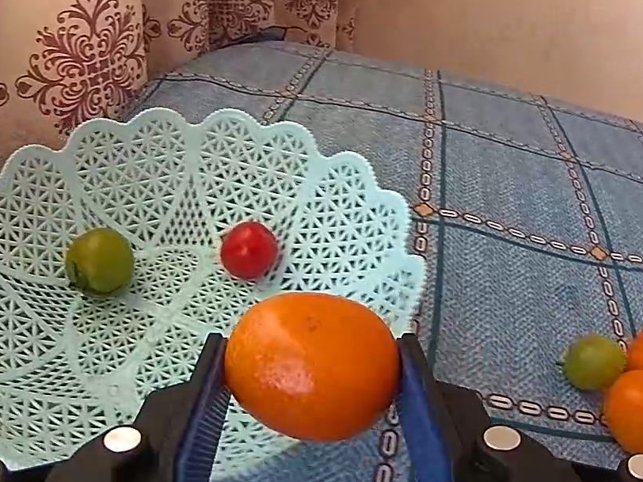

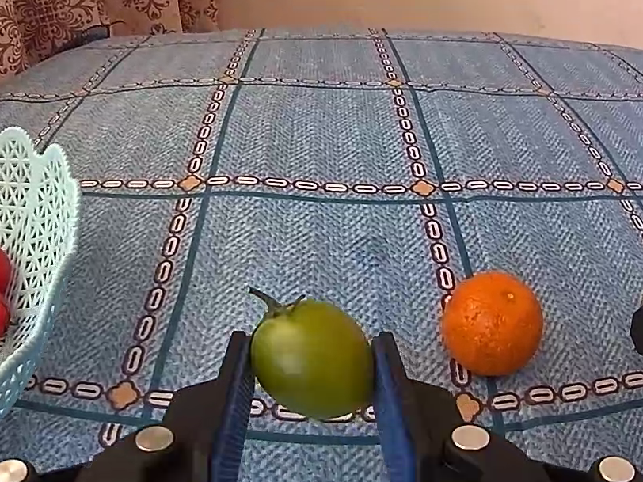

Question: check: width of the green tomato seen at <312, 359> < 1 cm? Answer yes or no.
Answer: no

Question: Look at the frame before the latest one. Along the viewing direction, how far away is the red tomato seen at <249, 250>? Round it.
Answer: The camera is 24 cm from the red tomato seen at <249, 250>.

